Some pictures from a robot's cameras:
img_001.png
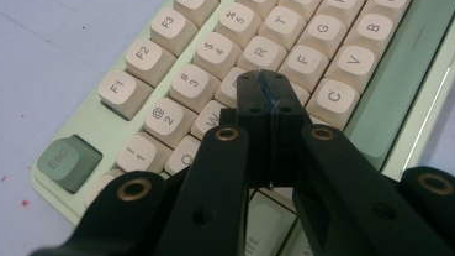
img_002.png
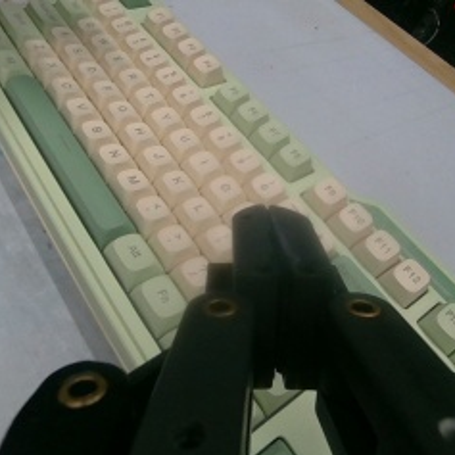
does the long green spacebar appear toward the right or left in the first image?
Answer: right
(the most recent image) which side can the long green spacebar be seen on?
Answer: left
